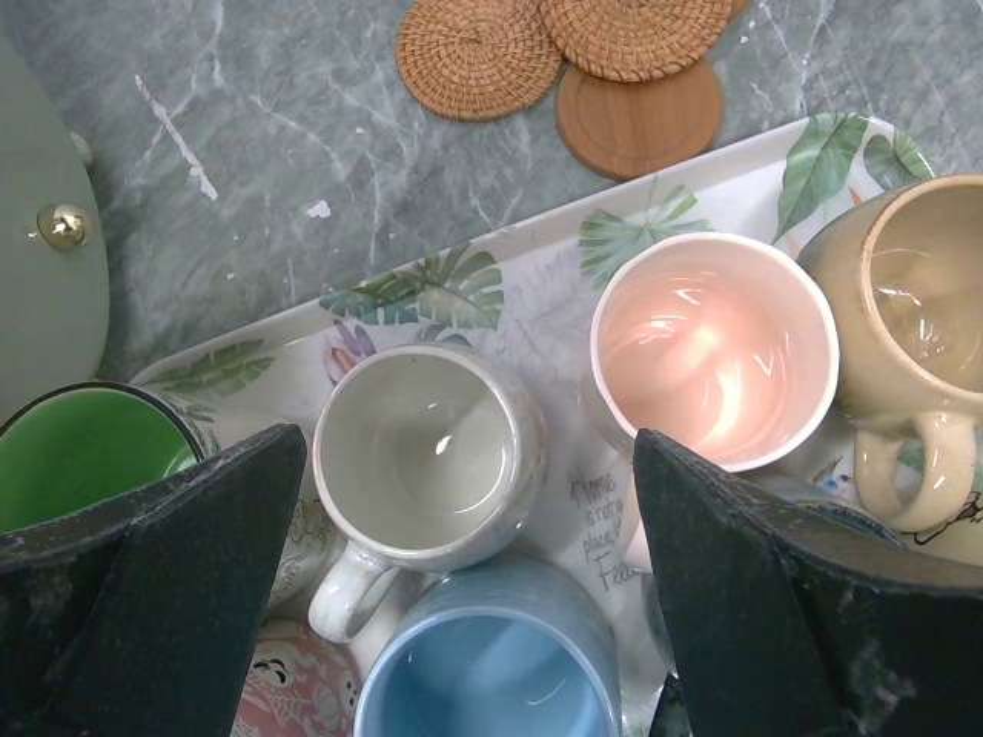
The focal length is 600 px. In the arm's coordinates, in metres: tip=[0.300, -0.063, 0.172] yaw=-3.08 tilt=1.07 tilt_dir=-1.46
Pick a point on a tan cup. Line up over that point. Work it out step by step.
Tan cup: at (896, 264)
Going straight down, the gripper lands at: (515, 461)
Error right in the picture: about 0.171 m
Error up in the picture: about 0.092 m
Picture right, in the arm's axes = (cos(yaw), sin(yaw)) = (cos(-3.08), sin(-3.08)) = (-0.998, -0.062)
Picture up, in the arm's axes = (-sin(yaw), cos(yaw)) = (0.062, -0.998)
Move = error right * picture right + error up * picture up = 0.171 * (-0.998, -0.062) + 0.092 * (0.062, -0.998) = (-0.165, -0.102) m
New position = tip + move = (0.300, -0.063) + (-0.165, -0.102) = (0.135, -0.165) m
Distance to move = sqrt((-0.165)^2 + (-0.102)^2) = 0.194 m
Already lined up (within 0.02 m)? 0.194 >= 0.02, so no
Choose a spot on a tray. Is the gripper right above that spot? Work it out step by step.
Tray: at (513, 292)
Going straight down, the gripper lands at: (515, 461)
Error right in the picture: about -0.007 m
Error up in the picture: about 0.093 m
Picture right, in the arm's axes = (cos(yaw), sin(yaw)) = (cos(-3.08), sin(-3.08)) = (-0.998, -0.062)
Picture up, in the arm's axes = (-sin(yaw), cos(yaw)) = (0.062, -0.998)
Move = error right * picture right + error up * picture up = -0.007 * (-0.998, -0.062) + 0.093 * (0.062, -0.998) = (0.013, -0.092) m
New position = tip + move = (0.300, -0.063) + (0.013, -0.092) = (0.313, -0.155) m
Distance to move = sqrt(0.013^2 + (-0.092)^2) = 0.093 m
Lined up (within 0.02 m)? 0.093 >= 0.02, so no
